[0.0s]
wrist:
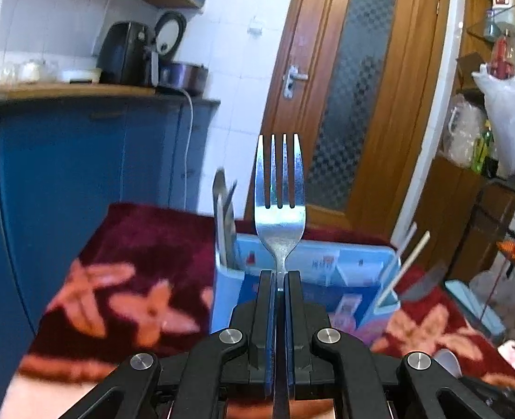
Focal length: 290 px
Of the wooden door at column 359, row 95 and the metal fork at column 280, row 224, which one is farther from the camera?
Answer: wooden door
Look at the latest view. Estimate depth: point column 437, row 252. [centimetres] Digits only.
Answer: 102.3
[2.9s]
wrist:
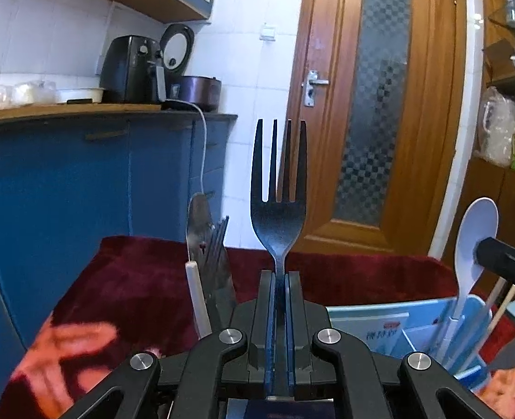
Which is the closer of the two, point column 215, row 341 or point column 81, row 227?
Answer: point column 215, row 341
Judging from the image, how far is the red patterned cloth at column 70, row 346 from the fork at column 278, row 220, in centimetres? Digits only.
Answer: 23.4
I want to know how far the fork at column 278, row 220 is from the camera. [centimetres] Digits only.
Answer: 13.3
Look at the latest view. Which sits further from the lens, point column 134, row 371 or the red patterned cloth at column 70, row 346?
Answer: red patterned cloth at column 70, row 346
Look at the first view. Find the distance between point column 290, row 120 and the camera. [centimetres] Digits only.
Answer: 144.8
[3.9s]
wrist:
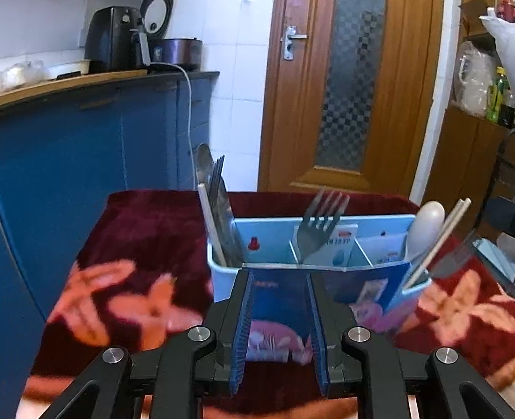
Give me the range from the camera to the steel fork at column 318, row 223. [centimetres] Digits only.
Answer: 20.0
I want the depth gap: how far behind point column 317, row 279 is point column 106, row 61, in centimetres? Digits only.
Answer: 76.7
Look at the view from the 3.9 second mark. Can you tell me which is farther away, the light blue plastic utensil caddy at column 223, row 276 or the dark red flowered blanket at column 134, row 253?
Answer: dark red flowered blanket
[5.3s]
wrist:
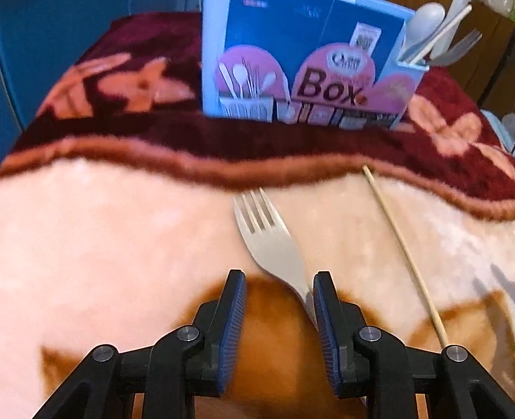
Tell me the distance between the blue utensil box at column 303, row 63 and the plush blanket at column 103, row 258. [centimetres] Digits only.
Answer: 17.9
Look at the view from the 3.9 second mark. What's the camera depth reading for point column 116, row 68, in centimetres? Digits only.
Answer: 91.0
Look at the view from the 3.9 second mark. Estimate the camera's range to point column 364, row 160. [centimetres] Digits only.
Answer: 144.6
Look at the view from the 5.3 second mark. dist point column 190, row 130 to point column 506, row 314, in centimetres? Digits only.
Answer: 27.1
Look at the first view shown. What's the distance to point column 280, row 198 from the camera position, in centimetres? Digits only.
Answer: 14.5
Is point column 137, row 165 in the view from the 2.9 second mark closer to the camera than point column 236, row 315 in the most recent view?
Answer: No
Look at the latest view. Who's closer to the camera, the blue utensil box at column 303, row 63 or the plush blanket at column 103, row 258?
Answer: plush blanket
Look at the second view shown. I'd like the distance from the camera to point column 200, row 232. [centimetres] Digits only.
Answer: 13.2
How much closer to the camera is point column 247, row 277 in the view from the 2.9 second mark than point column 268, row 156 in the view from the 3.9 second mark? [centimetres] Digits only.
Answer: 115.9
